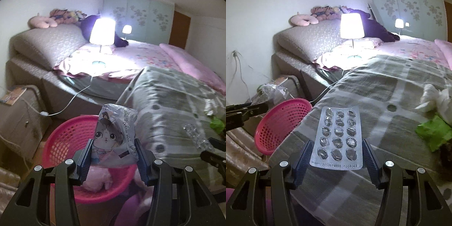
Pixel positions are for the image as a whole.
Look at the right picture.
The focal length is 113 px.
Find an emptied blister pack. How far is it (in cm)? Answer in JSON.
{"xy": [338, 139], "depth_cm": 12.9}
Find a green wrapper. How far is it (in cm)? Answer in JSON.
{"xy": [433, 131], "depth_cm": 10.7}
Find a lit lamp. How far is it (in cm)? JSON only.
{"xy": [352, 28], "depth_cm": 56.6}
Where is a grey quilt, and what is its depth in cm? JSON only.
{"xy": [393, 89], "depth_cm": 19.8}
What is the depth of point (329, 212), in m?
0.088
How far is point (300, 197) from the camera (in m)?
0.104
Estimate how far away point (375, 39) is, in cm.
99.4
